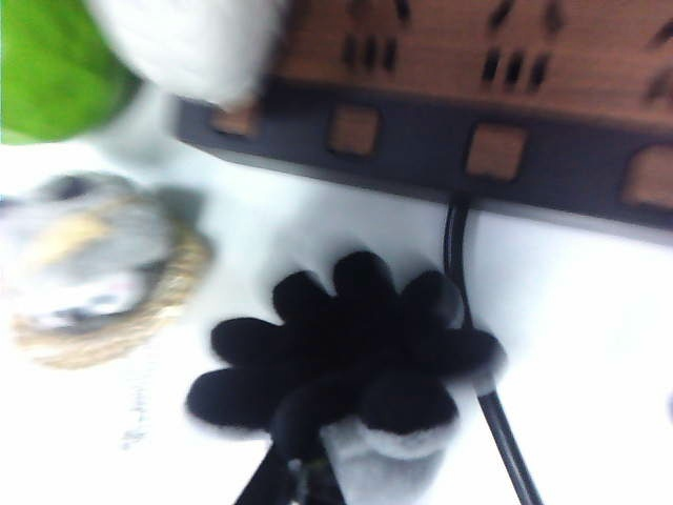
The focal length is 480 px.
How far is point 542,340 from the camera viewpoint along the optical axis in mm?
171

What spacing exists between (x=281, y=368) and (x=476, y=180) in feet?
0.253

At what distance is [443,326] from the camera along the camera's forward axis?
0.136m

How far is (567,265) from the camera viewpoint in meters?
0.167

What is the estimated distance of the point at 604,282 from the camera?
16.4cm

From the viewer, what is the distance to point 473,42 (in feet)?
0.448

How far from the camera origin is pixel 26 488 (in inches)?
9.25

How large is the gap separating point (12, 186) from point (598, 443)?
10.82 inches

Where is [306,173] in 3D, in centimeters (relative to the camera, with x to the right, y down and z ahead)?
(-1.3, -2.8, 17.2)

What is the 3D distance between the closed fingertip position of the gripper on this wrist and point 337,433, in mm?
14

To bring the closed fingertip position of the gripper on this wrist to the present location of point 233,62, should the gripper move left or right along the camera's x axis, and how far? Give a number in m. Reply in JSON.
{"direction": "left", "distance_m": 0.020}

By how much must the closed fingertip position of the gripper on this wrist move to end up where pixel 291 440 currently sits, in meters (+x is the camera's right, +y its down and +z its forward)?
(-0.002, 0.002, 0.004)

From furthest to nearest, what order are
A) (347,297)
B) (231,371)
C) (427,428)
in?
(347,297)
(231,371)
(427,428)

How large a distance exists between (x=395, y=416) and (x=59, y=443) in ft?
0.665

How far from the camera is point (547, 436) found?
0.563 ft

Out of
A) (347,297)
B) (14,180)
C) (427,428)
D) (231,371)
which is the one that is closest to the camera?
(427,428)

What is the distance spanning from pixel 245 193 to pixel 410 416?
12.7 cm

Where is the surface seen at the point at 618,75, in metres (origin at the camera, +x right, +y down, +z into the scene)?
(0.072, -0.046, 0.126)

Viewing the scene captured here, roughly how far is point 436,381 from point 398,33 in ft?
0.331

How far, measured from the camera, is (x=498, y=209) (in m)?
0.160

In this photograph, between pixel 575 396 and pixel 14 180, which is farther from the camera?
pixel 14 180

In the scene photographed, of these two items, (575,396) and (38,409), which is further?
(38,409)

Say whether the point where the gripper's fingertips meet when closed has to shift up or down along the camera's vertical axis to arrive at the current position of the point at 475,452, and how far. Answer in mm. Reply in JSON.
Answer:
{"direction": "down", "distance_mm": 38}

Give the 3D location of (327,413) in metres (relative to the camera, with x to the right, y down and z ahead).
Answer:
(-0.003, 0.036, 0.107)

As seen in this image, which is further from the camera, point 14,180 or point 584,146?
point 14,180

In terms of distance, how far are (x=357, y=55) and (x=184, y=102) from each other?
62 mm

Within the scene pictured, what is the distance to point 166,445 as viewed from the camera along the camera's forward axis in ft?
0.700
